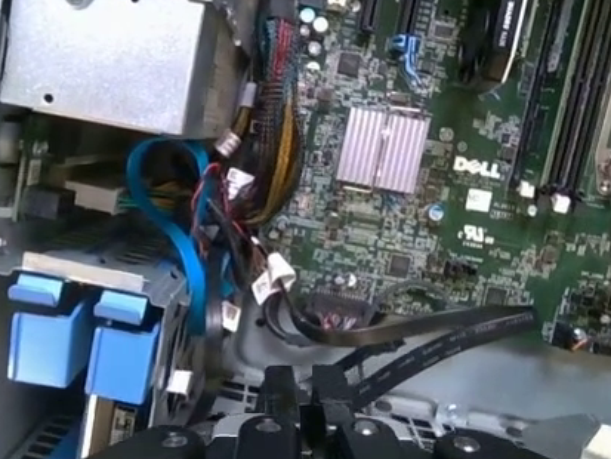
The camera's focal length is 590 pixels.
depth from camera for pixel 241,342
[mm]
Pixel 241,342 sits about 360 mm away.
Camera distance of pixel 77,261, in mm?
202 mm.
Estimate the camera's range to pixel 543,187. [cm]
The camera is 32.4 cm from pixel 543,187.
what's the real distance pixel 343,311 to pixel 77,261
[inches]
That's roughly 7.0 in.
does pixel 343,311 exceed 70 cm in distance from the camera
nope
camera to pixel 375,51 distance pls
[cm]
32.2 cm or so.
